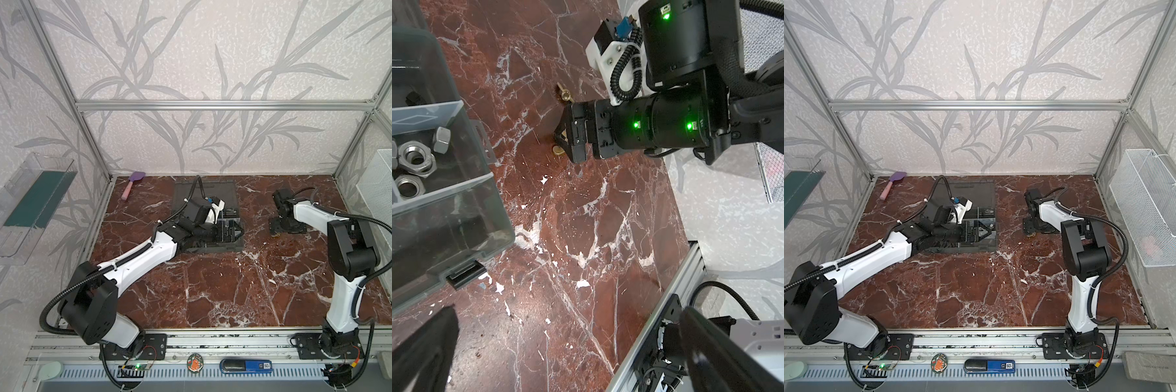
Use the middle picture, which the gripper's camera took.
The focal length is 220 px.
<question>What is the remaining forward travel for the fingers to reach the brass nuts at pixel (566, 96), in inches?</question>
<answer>13.2 inches.</answer>
